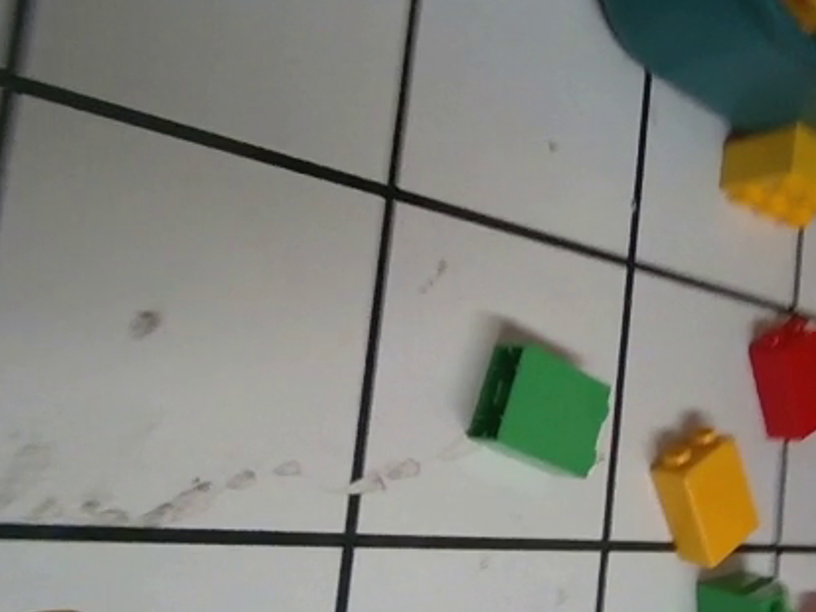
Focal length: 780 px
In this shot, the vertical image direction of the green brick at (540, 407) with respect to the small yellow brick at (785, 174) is down.
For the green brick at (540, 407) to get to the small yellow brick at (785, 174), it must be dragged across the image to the right.
